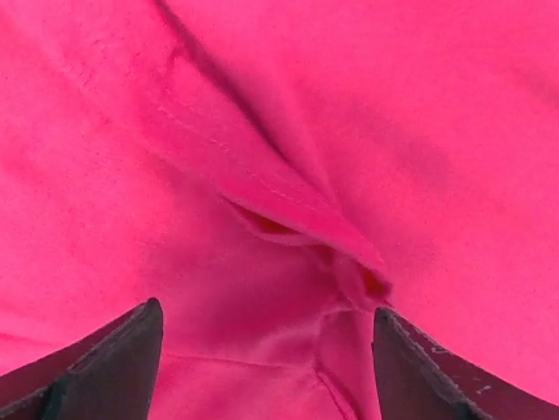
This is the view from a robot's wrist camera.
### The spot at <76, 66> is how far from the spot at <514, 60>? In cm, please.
15.7 centimetres

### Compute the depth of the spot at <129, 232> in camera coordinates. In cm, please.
18.9 centimetres

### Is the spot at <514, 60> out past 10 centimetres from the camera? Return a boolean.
True

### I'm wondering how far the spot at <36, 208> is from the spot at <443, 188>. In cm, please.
15.3 centimetres

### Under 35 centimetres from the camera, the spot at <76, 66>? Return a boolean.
True

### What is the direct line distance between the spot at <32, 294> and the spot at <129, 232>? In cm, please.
4.3 centimetres

